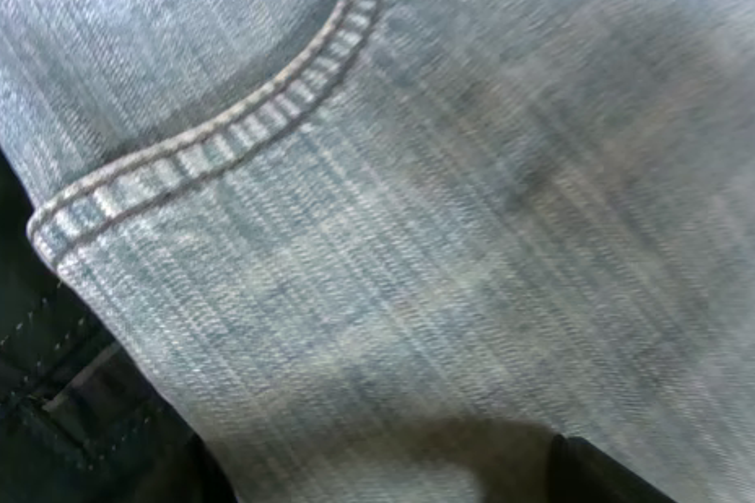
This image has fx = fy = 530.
The left/right gap between the gripper fingers and the black garment near x=31, y=440 measures 7 centimetres to the left.
The z-distance from the camera to the black garment near x=31, y=440 is 10 centimetres.
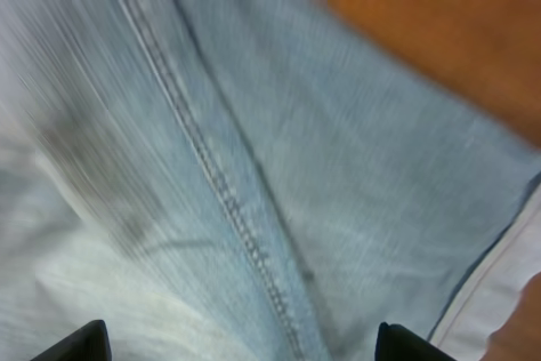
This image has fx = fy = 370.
The left/right gap between the gripper fingers and the blue cloth near x=293, y=192 measures 2 centimetres to the right.
The z-distance from the camera to the blue cloth near x=293, y=192 is 20 centimetres.
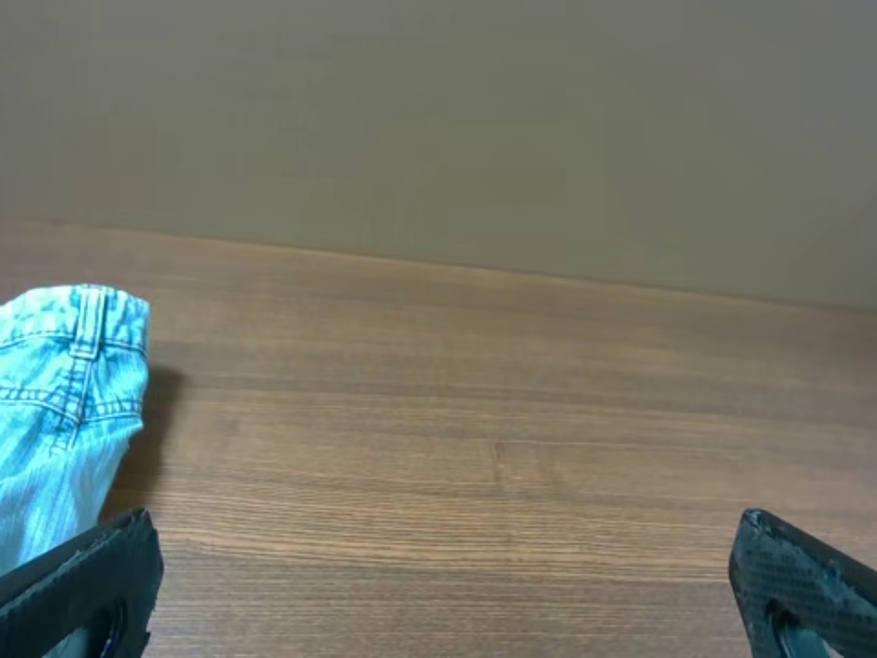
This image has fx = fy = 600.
The left/right gap between the gripper fingers and the light blue faded denim shorts near x=4, y=384 measures 23 centimetres to the left.
The z-distance from the camera to the light blue faded denim shorts near x=4, y=384 is 30 centimetres.
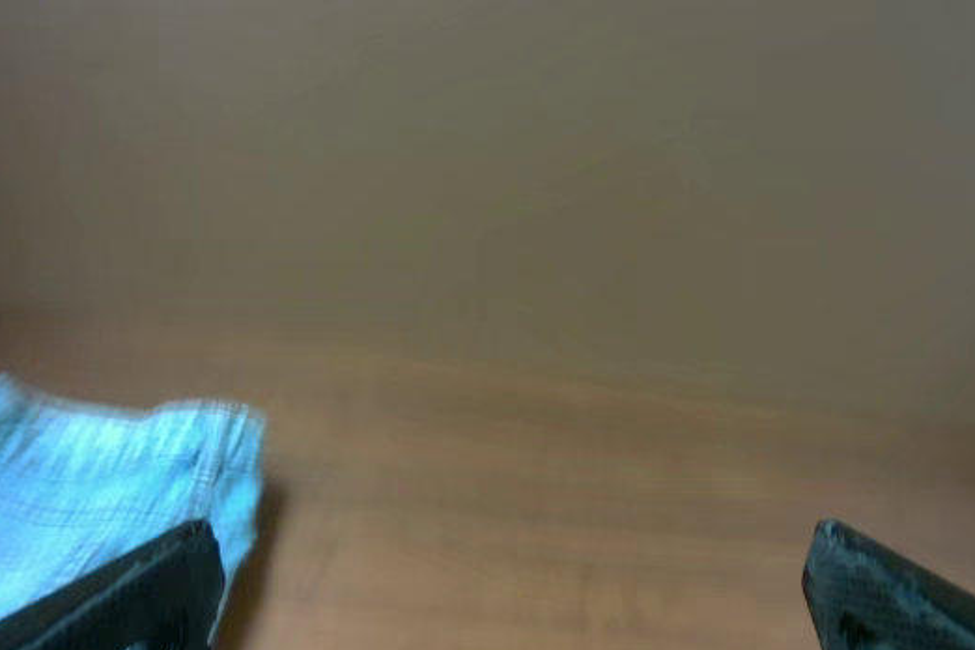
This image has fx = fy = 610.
The left/right gap between the gripper fingers and the blue cloth near x=58, y=479 measures 28 centimetres to the left.
The z-distance from the camera to the blue cloth near x=58, y=479 is 36 centimetres.
